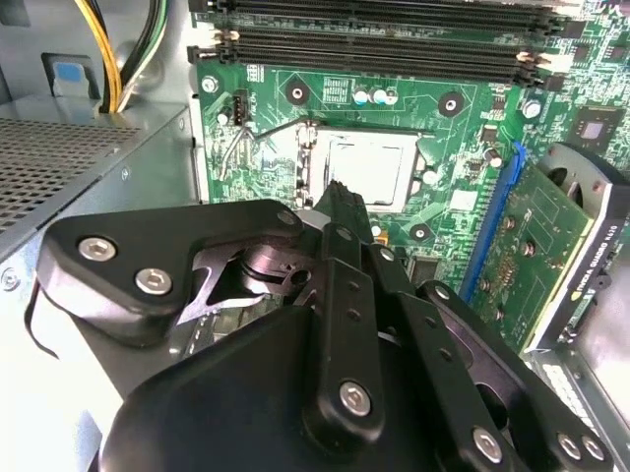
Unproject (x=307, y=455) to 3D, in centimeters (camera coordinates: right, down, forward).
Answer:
(-0.1, 3.4, 6.0)

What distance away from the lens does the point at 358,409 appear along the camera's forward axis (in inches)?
2.46

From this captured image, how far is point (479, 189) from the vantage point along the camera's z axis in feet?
0.701

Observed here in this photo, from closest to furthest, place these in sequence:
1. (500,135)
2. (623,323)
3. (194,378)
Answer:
1. (194,378)
2. (500,135)
3. (623,323)

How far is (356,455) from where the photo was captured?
62 mm

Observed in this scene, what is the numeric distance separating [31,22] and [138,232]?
18.2 centimetres

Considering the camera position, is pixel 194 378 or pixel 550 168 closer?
pixel 194 378

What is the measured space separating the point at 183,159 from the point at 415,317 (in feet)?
0.517

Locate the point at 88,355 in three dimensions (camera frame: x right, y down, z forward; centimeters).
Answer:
(-4.0, 2.2, 6.8)

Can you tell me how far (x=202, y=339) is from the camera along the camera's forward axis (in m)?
0.257

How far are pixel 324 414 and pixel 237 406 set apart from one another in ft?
0.046

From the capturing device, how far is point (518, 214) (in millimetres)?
189

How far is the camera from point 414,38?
17.3 centimetres

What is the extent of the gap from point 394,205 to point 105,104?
0.507 ft

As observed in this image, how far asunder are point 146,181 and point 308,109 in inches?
3.36

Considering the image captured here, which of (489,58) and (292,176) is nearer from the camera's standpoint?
(489,58)

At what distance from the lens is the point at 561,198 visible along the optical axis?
0.512 ft

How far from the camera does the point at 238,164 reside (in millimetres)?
216

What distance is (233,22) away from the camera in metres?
0.173

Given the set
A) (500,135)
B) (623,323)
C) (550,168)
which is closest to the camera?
(550,168)

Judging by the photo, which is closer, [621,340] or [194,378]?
[194,378]

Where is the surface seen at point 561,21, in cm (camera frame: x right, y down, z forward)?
(9.9, -8.5, 15.4)

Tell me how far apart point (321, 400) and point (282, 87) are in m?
0.164
